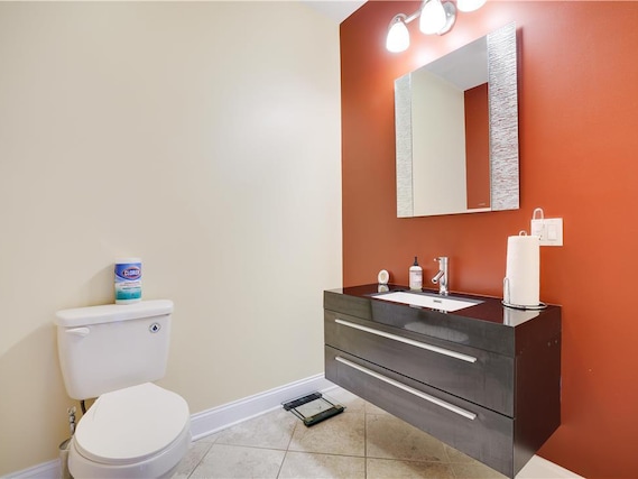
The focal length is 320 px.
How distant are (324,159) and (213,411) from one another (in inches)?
69.5

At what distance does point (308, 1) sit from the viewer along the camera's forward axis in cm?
220

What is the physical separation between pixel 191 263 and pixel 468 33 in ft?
6.28

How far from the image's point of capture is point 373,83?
219 cm

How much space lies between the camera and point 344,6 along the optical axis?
2247 millimetres

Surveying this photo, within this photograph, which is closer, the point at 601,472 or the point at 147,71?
the point at 601,472

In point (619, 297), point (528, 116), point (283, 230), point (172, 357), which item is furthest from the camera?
point (283, 230)

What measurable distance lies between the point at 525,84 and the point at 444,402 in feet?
4.72

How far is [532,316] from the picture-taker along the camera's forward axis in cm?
118

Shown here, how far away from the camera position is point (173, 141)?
1.72 m

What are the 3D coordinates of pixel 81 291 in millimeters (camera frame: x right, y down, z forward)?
(-1091, 237, 1492)

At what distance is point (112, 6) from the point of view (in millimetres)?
1565

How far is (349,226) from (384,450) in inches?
55.9

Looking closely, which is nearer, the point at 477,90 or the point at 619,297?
the point at 619,297

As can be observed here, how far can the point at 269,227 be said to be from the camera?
2.06 metres

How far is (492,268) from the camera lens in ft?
5.15

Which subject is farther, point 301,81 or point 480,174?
point 301,81

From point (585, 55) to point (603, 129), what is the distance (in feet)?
1.04

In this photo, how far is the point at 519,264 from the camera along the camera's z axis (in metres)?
1.32

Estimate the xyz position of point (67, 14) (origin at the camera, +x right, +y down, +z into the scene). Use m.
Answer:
(-1.13, -1.01, 1.46)

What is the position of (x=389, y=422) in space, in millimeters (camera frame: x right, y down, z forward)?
(421, 1087, 1896)

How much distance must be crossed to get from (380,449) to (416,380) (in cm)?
57

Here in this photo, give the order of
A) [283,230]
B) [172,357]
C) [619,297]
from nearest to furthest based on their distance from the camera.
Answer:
[619,297], [172,357], [283,230]
